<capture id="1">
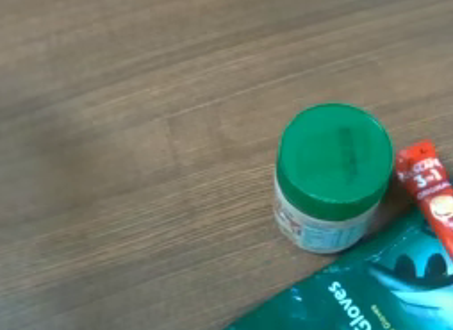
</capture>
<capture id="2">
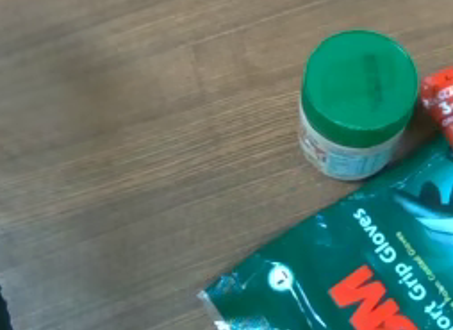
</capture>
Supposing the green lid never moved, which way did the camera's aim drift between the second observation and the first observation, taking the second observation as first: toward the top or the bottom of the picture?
The top.

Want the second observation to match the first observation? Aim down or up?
Up.

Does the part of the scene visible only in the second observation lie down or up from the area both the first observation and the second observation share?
Down.

